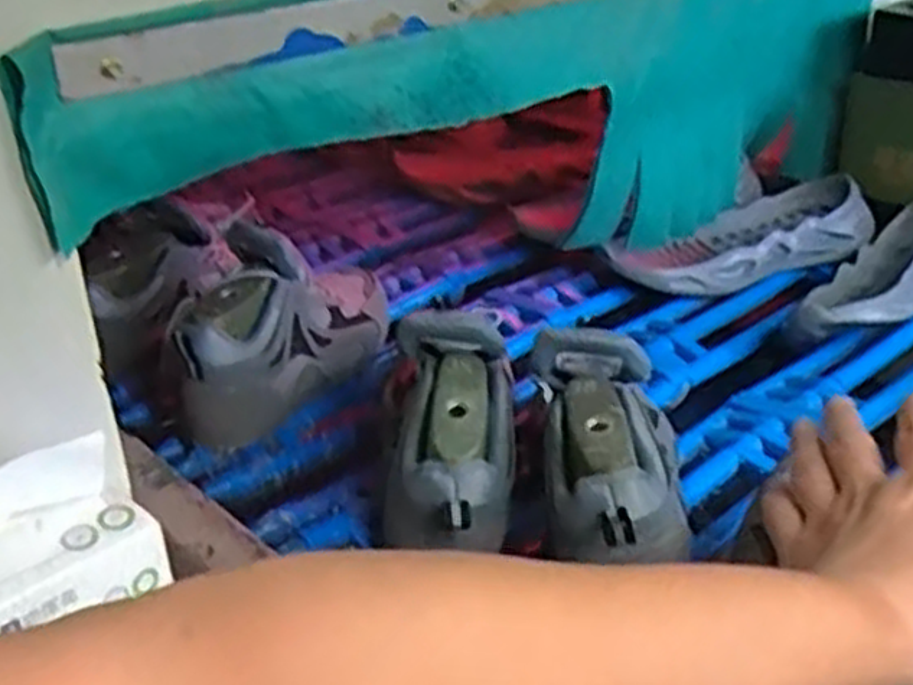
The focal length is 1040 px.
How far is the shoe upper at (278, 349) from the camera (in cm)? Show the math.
Opposite edges: (336, 269), (218, 450)
Actual size ≈ 17.5 cm
Size in pixels = √((336 - 218)² + (450 - 269)²) = 216 px
Depth = focal length × actual size / size in pixels = 1040 × 17.5 / 216 = 84.3 cm
